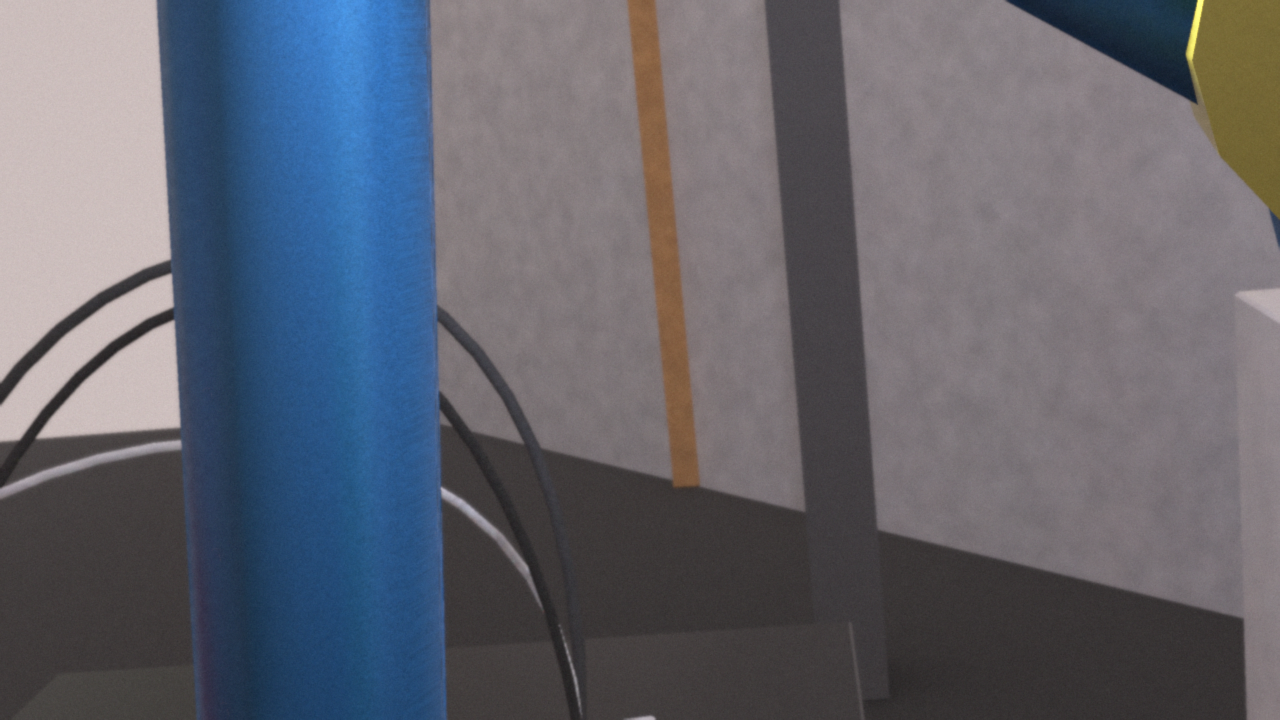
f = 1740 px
* **the point at (107, 486) depth from viewpoint:** 4.70 metres
* **range to the point at (308, 366):** 0.52 metres
* **the point at (600, 166) farther than the point at (374, 7) by:** 3.69 metres
* **farther from camera (the point at (250, 444) vs the point at (565, 302)):** the point at (565, 302)
* **direct distance the point at (308, 366)–the point at (565, 302):** 3.91 metres
